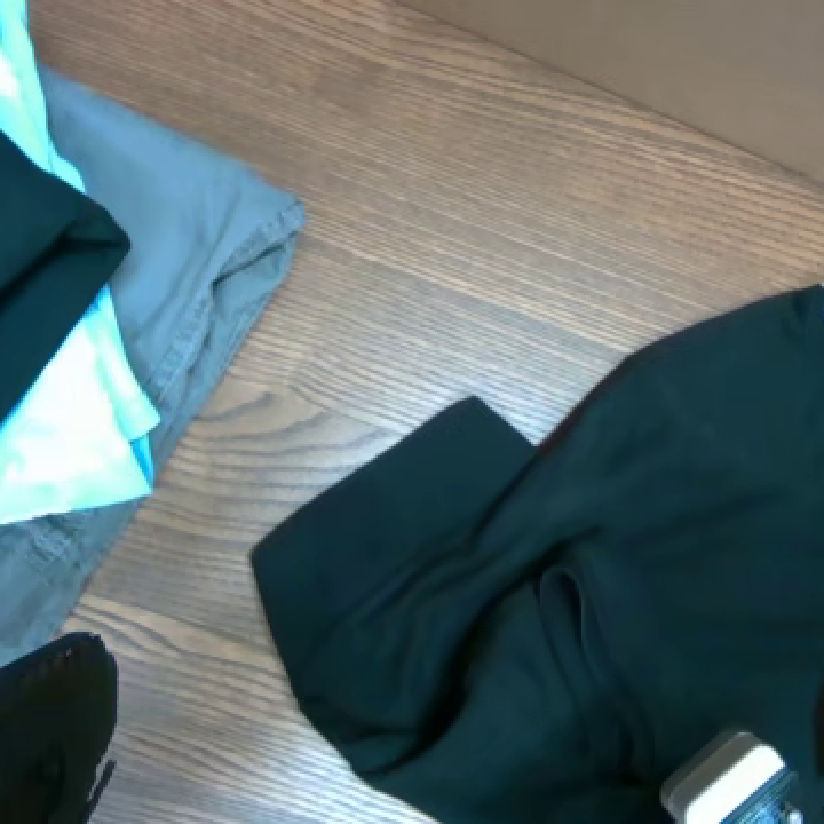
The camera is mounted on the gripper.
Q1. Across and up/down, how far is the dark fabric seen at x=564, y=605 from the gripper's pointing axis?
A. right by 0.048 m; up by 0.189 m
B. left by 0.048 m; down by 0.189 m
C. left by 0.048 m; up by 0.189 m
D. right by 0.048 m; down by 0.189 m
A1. D

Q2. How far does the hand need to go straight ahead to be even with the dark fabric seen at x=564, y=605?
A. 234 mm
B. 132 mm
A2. A

